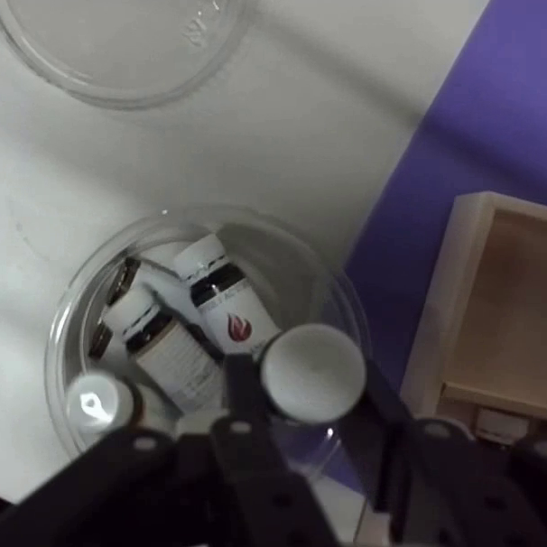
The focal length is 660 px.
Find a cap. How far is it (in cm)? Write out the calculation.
Position in the image: (313, 371)
Edge pixels: (291, 329), (338, 418)
Size in pixels = sqrt((338 - 291)**2 + (418 - 329)**2) = 101 px
Real size ~ 2.3 cm
Distance = focal length * real size / size in pixels = 660 * 2.3 / 101 = 15.0 cm
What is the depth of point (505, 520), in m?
0.094
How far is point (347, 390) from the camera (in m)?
0.155
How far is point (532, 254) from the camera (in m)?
0.318
